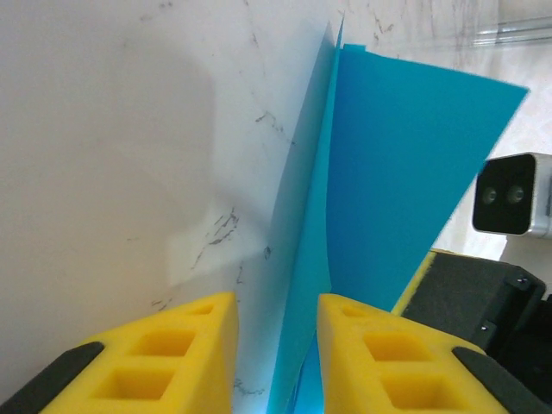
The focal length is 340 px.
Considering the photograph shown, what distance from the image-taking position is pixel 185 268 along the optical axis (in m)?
0.092

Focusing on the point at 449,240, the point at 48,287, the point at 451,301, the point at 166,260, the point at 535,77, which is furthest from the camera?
the point at 535,77

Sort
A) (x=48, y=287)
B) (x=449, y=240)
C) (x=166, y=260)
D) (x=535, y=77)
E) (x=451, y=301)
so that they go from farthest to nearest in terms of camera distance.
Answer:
(x=535, y=77) > (x=449, y=240) > (x=451, y=301) > (x=166, y=260) > (x=48, y=287)

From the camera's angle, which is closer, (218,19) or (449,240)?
(218,19)

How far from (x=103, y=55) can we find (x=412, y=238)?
0.098 meters

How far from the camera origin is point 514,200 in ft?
0.563

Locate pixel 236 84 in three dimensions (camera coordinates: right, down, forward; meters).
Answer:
(-0.011, -0.035, 0.096)

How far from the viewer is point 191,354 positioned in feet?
0.198

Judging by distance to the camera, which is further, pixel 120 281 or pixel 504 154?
pixel 504 154

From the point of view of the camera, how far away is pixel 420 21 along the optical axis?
0.229 meters

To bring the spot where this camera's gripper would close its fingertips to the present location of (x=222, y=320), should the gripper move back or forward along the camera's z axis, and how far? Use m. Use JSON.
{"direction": "back", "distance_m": 0.022}

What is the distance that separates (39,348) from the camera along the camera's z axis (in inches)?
2.55

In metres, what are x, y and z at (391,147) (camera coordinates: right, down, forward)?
(0.039, -0.019, 0.112)

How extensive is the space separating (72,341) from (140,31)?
6.7 centimetres

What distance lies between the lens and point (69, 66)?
0.061 m

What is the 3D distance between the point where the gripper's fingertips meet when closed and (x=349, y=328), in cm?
3.0

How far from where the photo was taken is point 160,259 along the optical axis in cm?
8.5

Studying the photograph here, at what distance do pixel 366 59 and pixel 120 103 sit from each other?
0.299 ft

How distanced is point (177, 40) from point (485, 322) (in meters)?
0.148

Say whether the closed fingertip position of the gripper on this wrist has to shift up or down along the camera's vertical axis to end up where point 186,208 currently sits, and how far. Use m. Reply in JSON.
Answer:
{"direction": "up", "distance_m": 0.029}

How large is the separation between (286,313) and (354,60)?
0.331 feet

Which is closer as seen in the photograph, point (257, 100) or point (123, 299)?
point (123, 299)

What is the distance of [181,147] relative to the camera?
0.277 feet

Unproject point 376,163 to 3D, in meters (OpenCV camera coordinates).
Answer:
(0.034, -0.014, 0.114)

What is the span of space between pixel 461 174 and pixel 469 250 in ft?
2.190

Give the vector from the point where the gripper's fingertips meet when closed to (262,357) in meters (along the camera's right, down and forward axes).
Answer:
(-0.006, 0.031, 0.038)

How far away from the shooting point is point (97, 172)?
2.69 inches
